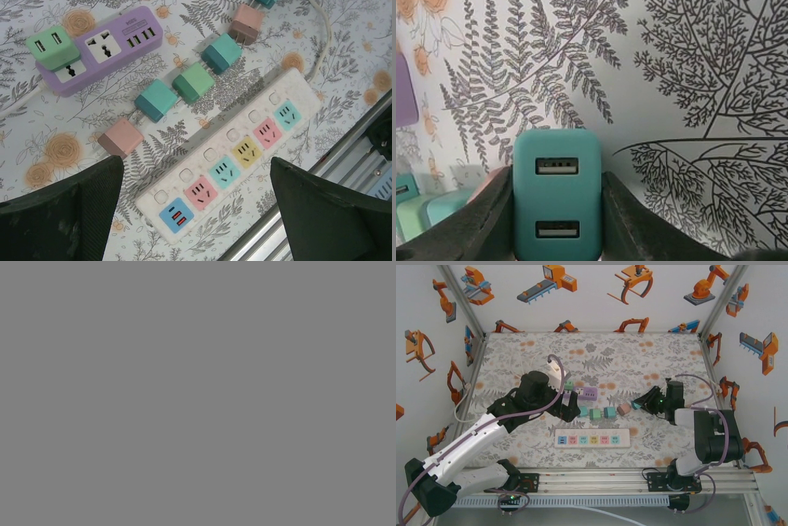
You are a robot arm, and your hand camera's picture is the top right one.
[request] How far is the fingertip position from the teal USB charger located at [557, 175]?
(A) 0.017 m
(B) 0.028 m
[reply] B
